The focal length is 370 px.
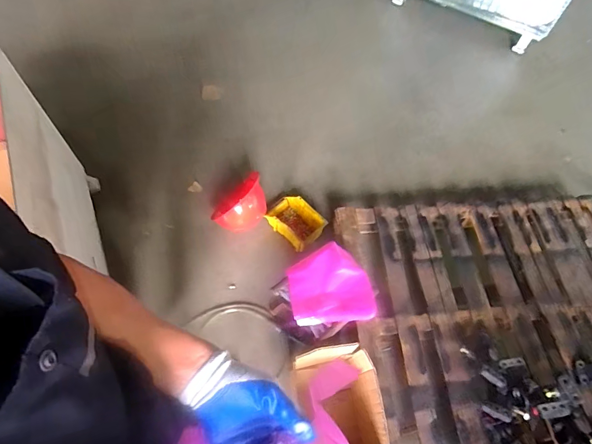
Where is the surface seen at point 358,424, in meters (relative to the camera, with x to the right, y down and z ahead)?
(0.201, 0.650, 1.185)

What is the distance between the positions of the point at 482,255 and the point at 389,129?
88.6 centimetres

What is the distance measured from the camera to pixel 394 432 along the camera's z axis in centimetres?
117.1

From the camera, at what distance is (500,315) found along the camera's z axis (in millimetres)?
1405

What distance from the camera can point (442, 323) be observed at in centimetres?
135.2

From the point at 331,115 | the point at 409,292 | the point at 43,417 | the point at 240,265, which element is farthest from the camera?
the point at 331,115

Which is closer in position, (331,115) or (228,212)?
(228,212)

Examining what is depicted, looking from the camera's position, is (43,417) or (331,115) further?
(331,115)

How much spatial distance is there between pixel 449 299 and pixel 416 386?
34.2 centimetres

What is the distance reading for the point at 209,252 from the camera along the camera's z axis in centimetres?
159.4

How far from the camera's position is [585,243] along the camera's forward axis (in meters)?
1.570

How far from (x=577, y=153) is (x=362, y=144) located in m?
1.159

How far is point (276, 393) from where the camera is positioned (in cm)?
40.0

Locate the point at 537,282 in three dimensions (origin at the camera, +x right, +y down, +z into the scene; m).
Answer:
(0.968, 0.244, 1.485)

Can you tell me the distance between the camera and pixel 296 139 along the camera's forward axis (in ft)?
6.506

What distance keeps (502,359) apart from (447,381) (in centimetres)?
20.3

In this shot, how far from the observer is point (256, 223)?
1.586 metres

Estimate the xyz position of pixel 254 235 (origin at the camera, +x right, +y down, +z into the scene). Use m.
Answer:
(-0.182, 0.059, 1.623)

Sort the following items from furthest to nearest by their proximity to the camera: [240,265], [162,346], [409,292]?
[240,265] > [409,292] > [162,346]

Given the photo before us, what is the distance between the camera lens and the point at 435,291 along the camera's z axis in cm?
141.6

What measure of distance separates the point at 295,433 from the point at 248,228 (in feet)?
3.964

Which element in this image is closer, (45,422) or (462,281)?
(45,422)

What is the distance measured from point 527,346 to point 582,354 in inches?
9.00
